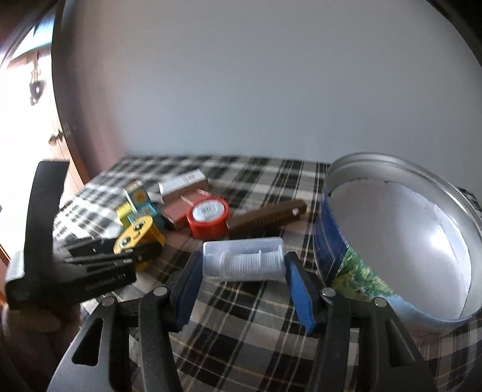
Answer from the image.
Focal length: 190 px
is the yellow block located at (134,235) left or right of the cloth located at (256,332) in this picture?
(1) right
(2) left
=> 2
The brown harmonica located at (268,217) is the destination. Which way should the yellow block located at (134,235) be pushed: left or right?
(1) right
(2) left
=> 1
Getting the yellow block located at (134,235) to the red roll located at (207,222) means moving it which way on screen, right or left?
(1) right
(2) left
=> 1
As seen in the frame, should the red roll located at (207,222) be carried up or down to reach the cloth located at (256,332)?
(1) up
(2) down
=> 2
If the robot picked up the cloth located at (256,332) and set it down at the brown harmonica located at (268,217), would the object move farther from the camera or closer to the camera?
(1) closer
(2) farther
=> 2
